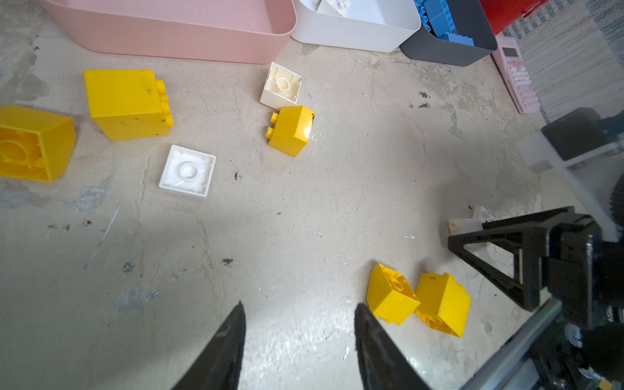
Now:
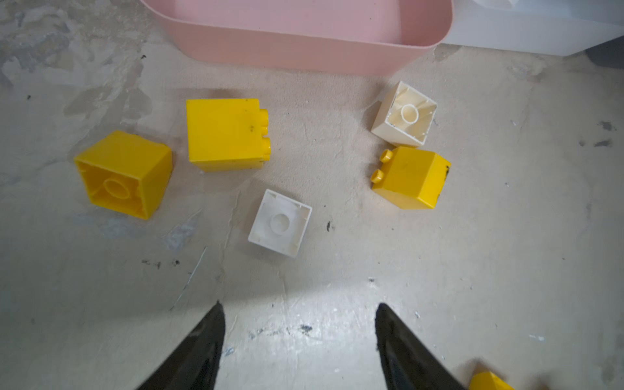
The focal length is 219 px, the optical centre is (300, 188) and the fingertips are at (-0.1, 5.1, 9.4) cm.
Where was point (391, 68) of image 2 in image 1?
[266, 55]
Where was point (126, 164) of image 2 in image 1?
[22, 123]
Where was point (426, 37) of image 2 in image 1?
[285, 32]
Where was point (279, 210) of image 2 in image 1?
[186, 160]
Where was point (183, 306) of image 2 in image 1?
[99, 261]
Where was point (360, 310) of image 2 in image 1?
[274, 238]
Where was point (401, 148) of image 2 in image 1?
[282, 109]
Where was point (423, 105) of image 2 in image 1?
[293, 79]
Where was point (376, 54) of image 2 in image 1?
[249, 41]
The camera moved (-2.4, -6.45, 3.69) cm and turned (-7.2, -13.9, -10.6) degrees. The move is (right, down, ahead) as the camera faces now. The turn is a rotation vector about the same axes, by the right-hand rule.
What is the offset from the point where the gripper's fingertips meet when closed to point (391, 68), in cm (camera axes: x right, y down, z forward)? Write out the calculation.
In image 1: (266, 55)
Lens distortion: small, but non-square pixels can throw off triangulation
Depth by eye ~ 15.6 cm
Right of the camera ~ 6.6 cm
Down from the camera ~ -8.0 cm
From the fingertips = (right, down, depth) - fingertips = (6.6, -8.0, 15.6) - (-0.1, 5.1, 9.4) = (6.7, -13.1, 6.2) cm
Between the fingers? no
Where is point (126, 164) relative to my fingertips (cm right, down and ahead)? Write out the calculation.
In image 1: (22, 123)
Lens distortion: small
With the camera's turn undone = (22, 123) rotated by (7.2, 13.9, 10.6) degrees = (135, 72)
Parallax in y = 72 - 164 = -92 px
Pixels from centre = 72 - 188 = -116 px
Depth = (focal length * move down - pixels from centre * move ahead) / parallax = (219 * (-6.45) - (-116) * 3.69) / (-92) = (-1412.55 - (-428.04)) / (-92) = -984.51 / (-92) = 10.7 cm
Right of the camera = (x - centre x) * depth / focal length = (126 - 300) * 10.7 / 219 = -8.5 cm
Down from the camera = (y - centre y) * depth / focal length = (164 - 188) * 10.7 / 219 = -1.2 cm
From the fingertips = (right, down, depth) - fingertips = (-8.5, -1.2, 10.7) - (-0.1, 5.1, 9.4) = (-8.4, -6.3, 1.3) cm
Between the fingers? no
